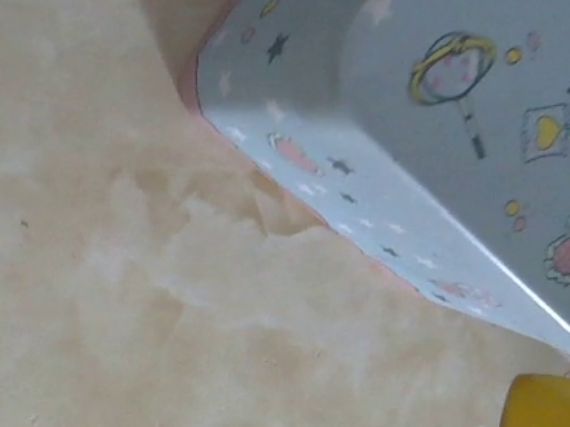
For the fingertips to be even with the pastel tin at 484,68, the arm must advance 4.6cm.
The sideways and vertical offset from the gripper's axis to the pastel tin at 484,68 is 5.5cm to the right and 4.0cm up.
